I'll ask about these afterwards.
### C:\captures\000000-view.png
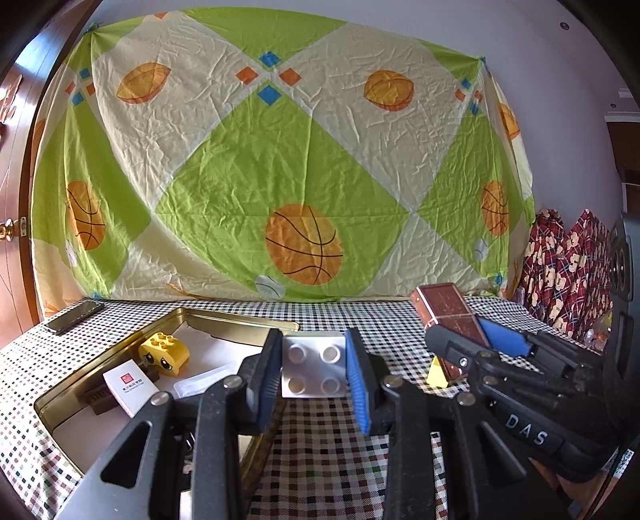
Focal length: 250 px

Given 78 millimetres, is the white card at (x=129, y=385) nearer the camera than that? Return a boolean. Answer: False
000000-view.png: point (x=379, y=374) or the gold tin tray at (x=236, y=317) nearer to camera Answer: Point (x=379, y=374).
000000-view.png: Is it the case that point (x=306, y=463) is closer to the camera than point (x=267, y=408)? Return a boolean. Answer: False
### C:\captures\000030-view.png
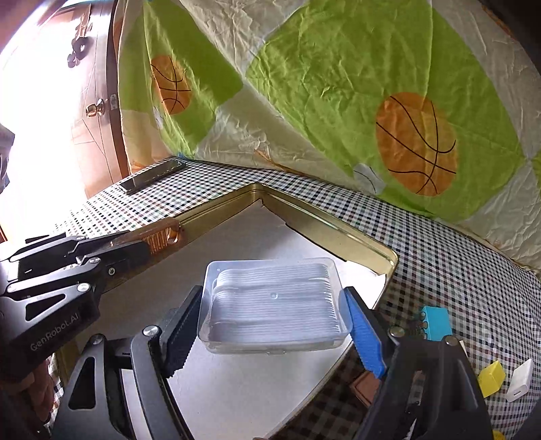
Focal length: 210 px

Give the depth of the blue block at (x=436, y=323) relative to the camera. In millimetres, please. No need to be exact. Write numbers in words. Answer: One hundred thirty-one millimetres.
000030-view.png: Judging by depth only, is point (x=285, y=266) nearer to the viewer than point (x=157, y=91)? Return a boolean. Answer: True
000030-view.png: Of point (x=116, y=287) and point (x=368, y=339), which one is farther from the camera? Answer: Point (x=116, y=287).
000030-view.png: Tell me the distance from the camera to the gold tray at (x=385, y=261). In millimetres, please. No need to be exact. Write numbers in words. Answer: One hundred seventy-nine millimetres.
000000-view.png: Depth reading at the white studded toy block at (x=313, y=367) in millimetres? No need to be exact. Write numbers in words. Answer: One hundred eleven millimetres.
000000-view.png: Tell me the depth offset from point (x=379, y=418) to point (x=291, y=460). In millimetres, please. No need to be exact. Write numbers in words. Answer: Ninety-eight millimetres.
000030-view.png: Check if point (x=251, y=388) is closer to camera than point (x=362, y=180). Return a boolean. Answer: True
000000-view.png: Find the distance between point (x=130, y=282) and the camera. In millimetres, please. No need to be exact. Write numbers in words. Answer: Four hundred twenty-nine millimetres.
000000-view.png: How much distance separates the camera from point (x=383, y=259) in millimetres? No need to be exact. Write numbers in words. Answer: Five hundred fifteen millimetres.
